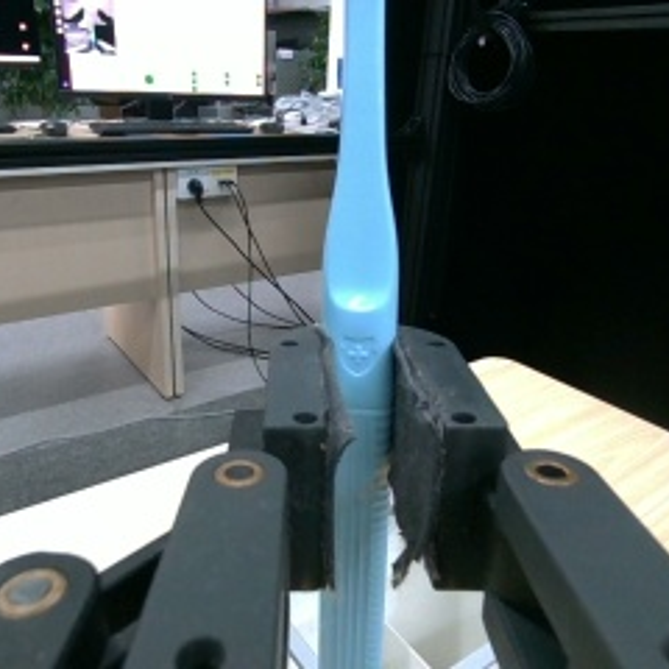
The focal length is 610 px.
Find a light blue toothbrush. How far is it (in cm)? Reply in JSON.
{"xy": [360, 210], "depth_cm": 9.5}
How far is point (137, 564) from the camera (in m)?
0.07
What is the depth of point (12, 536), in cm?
37.9
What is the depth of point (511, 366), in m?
0.64
